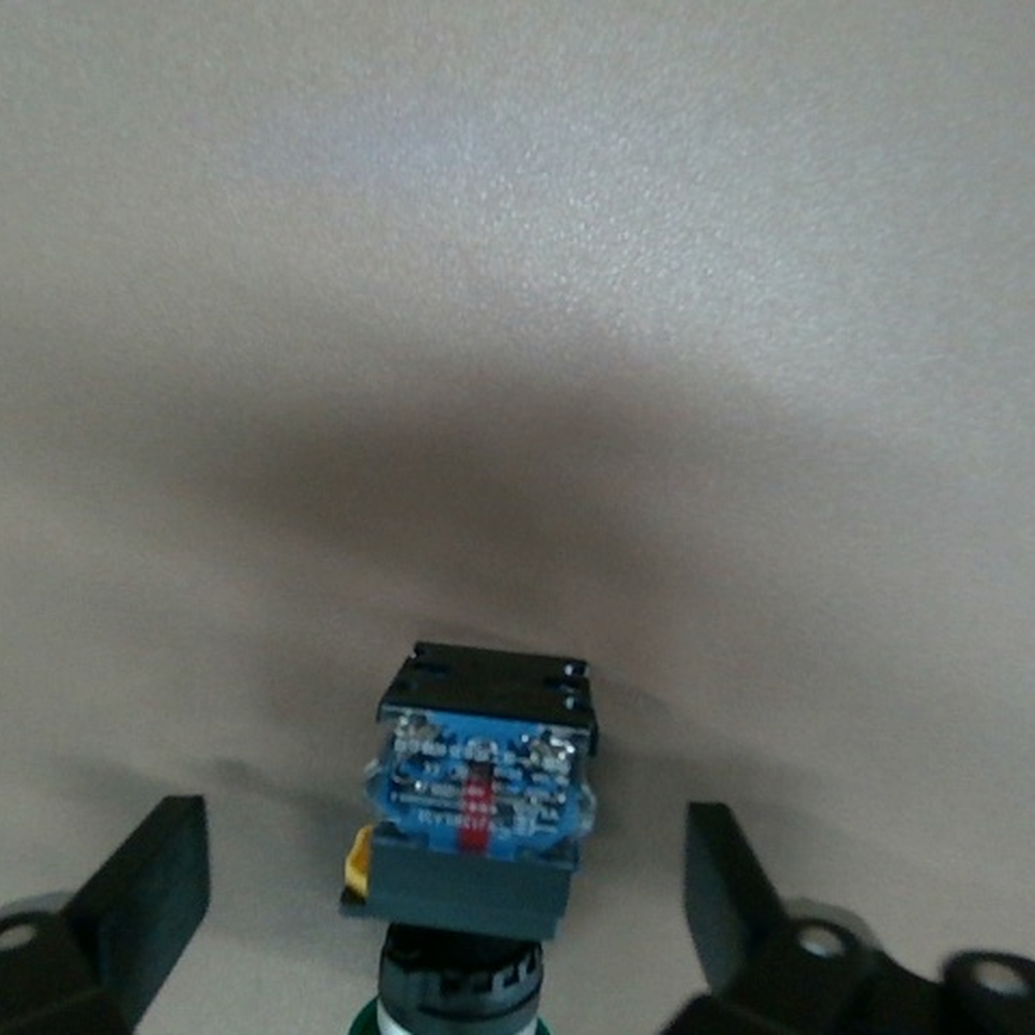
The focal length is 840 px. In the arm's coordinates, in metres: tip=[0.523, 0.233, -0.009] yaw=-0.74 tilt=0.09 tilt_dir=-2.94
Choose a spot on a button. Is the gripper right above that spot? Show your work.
Button: at (473, 809)
Going straight down, the gripper lands at: (455, 824)
Gap right in the picture ~ 0.007 m
Gap up in the picture ~ 0.022 m
Picture right, in the arm's axes = (cos(yaw), sin(yaw)) = (cos(-0.74), sin(-0.74)) = (0.738, -0.674)
Picture up, in the arm's axes = (-sin(yaw), cos(yaw)) = (0.674, 0.738)
Move = gap right * picture right + gap up * picture up = 0.007 * (0.738, -0.674) + 0.022 * (0.674, 0.738) = (0.020, 0.012) m
Goal = tip + move = (0.523, 0.233) + (0.020, 0.012) = (0.543, 0.245) m
Length of the move = sqrt(0.020**2 + 0.012**2) = 0.023 m
Lined up (within 0.02 m)? 0.023 >= 0.02, so no
